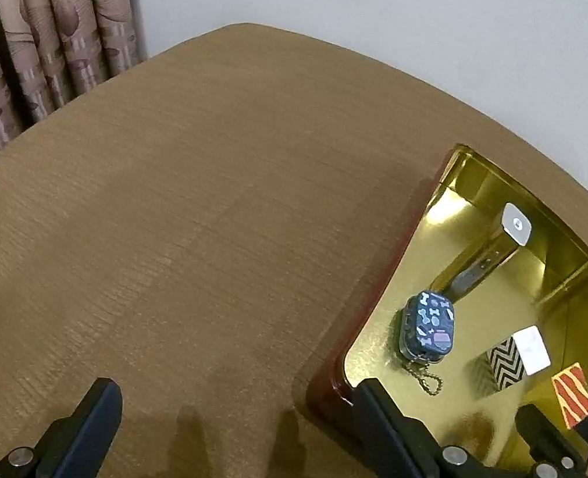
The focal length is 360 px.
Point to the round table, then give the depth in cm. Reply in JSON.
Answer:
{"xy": [123, 242], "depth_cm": 20.5}

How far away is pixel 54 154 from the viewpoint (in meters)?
0.257

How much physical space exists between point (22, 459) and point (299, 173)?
24.8cm

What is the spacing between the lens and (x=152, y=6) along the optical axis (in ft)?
1.906

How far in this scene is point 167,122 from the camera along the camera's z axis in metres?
0.295

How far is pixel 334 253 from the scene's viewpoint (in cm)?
22.3

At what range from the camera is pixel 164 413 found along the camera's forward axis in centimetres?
14.5

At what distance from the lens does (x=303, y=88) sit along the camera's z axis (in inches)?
14.38

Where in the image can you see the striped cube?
(575,396)

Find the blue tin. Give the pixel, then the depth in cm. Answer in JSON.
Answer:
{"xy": [430, 326], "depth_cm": 17.6}

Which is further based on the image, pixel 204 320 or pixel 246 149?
pixel 246 149

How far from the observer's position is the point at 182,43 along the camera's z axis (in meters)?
0.429

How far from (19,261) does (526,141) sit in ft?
1.934

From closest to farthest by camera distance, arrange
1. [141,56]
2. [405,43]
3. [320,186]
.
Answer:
[320,186] → [405,43] → [141,56]

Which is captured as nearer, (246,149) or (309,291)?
(309,291)

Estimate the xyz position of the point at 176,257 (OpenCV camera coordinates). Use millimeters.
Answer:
(-70, 11, 204)

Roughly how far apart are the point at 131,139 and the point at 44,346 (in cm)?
19.1

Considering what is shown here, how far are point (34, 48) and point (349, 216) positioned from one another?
0.676 m

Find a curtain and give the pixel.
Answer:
[18, 9]

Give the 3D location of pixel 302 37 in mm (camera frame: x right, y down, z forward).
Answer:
(25, -314, 487)

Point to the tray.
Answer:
[571,242]

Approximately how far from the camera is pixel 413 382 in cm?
17.6
